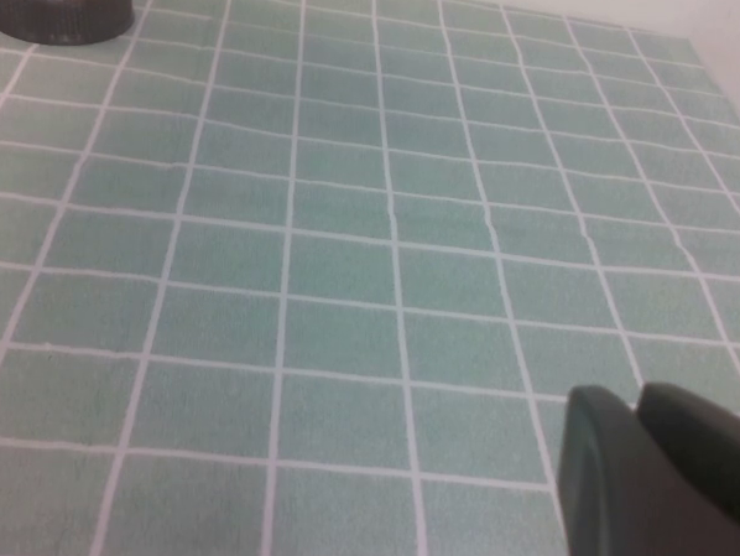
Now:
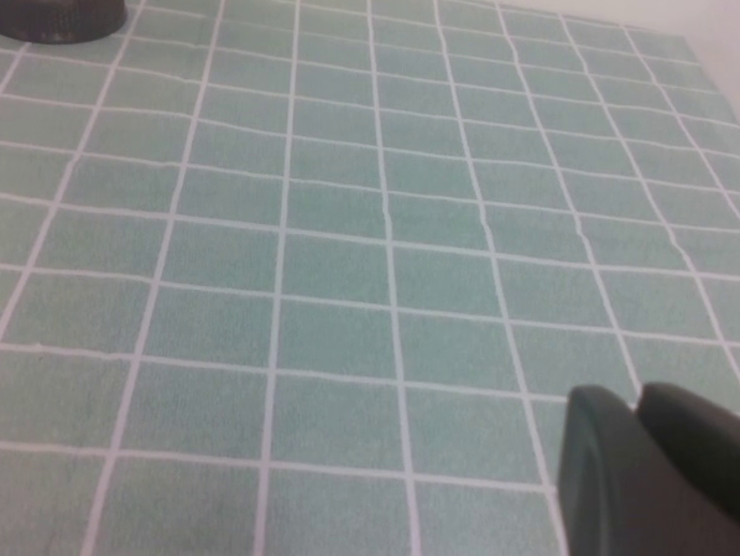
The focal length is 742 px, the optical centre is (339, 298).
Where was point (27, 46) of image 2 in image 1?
[35, 47]
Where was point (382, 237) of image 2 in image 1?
[388, 237]
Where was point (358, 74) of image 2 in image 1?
[363, 76]
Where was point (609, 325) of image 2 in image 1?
[613, 325]
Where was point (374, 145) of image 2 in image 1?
[379, 146]
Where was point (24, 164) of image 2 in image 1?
[32, 164]
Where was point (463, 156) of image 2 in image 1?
[468, 158]
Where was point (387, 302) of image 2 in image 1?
[393, 303]
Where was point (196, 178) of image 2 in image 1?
[202, 179]
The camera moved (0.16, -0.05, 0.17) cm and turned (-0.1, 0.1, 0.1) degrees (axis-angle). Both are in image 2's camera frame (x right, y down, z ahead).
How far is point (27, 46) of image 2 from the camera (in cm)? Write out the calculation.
Same point in image 1: (35, 47)
Lens distortion: small
With the camera's turn undone = (35, 47) rotated by (0.1, -0.1, -0.1) degrees = (33, 46)
Disparity in x = 33 − 27 = 6 px, too small to triangulate
Depth ≈ 38.3 cm
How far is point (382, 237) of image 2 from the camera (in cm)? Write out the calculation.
Same point in image 1: (388, 237)
Lens distortion: small
With the camera's turn undone = (388, 237) rotated by (0.1, -0.1, -0.1) degrees = (387, 236)
Disparity in x = 387 − 382 = 5 px, too small to triangulate
Depth ≈ 32.5 cm
